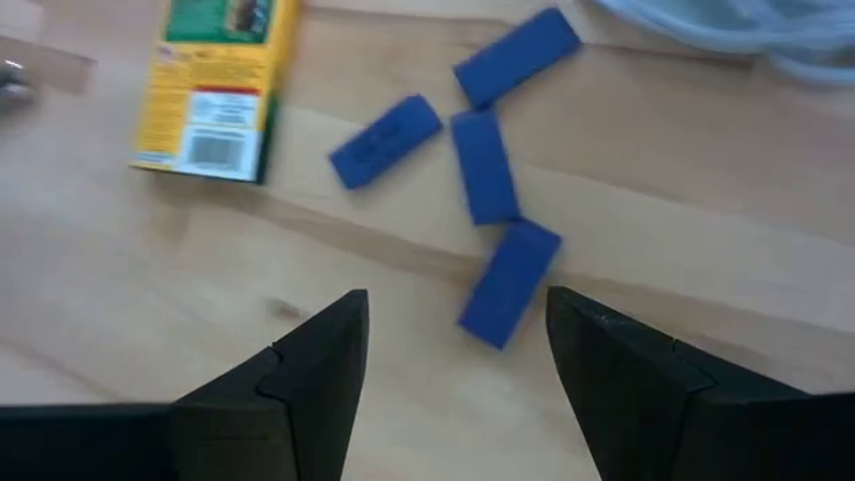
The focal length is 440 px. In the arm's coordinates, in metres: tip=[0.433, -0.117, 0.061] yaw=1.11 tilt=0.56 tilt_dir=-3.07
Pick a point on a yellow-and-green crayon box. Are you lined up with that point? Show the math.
Yellow-and-green crayon box: at (221, 83)
Going straight down, the gripper lands at: (503, 303)
Offset right in the picture ≈ -0.133 m
Offset up in the picture ≈ 0.105 m
Picture right, in the arm's axes = (cos(yaw), sin(yaw)) = (cos(1.11), sin(1.11)) = (0.445, 0.896)
Picture up, in the arm's axes = (-sin(yaw), cos(yaw)) = (-0.896, 0.445)
Move = offset right × picture right + offset up × picture up = -0.133 × (0.445, 0.896) + 0.105 × (-0.896, 0.445) = (-0.153, -0.072) m
Target = tip + move = (0.433, -0.117) + (-0.153, -0.072) = (0.280, -0.189) m
Distance to move = √((-0.153)² + (-0.072)²) = 0.169 m
Lined up (within 0.02 m)? 0.169 ≥ 0.02, so no
